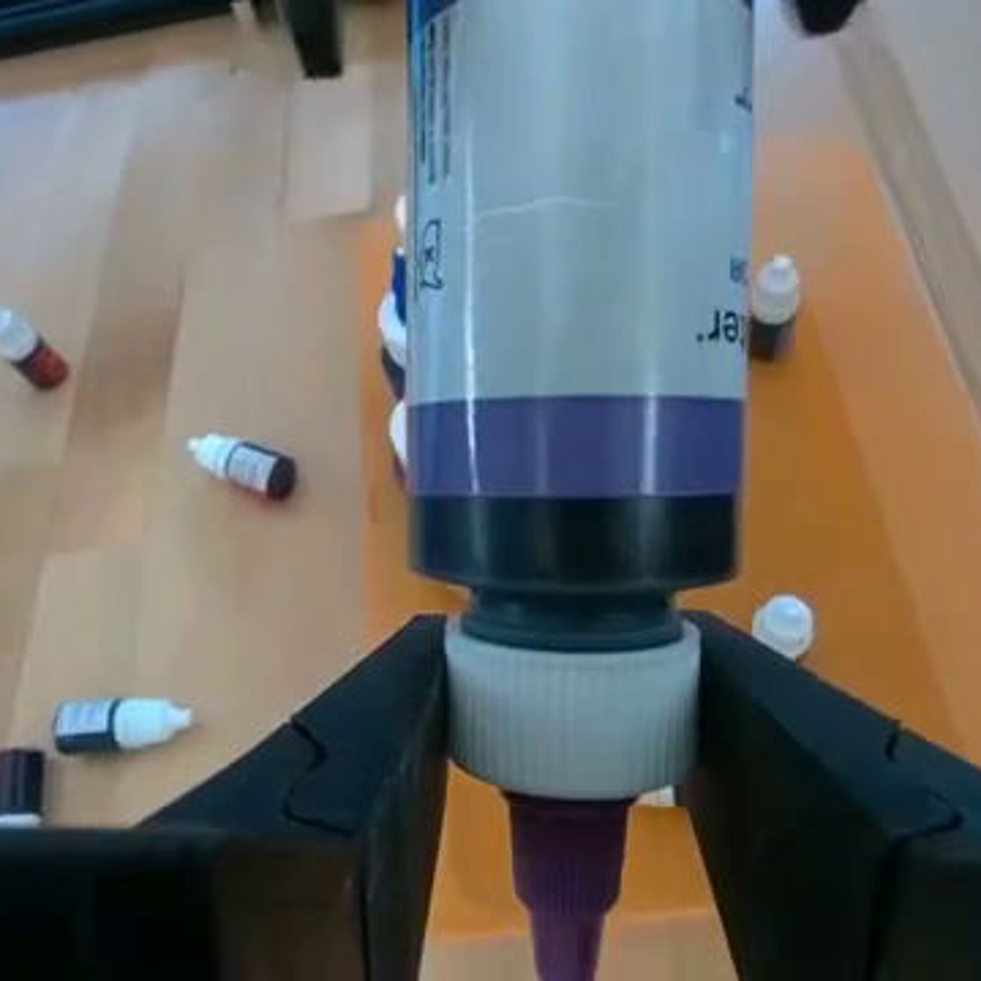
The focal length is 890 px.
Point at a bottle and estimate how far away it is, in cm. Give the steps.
Pixel: (99, 723)
Edges: (53, 730), (191, 717)
Apparent size = √((191 − 53)² + (730 − 717)²) = 139 px
Actual size ≈ 4.8 cm
Distance from the camera = focal length × actual size ÷ apparent size = 890 × 4.8 ÷ 139 = 30.7 cm
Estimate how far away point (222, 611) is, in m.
0.343
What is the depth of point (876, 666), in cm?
29.2
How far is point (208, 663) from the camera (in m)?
0.333
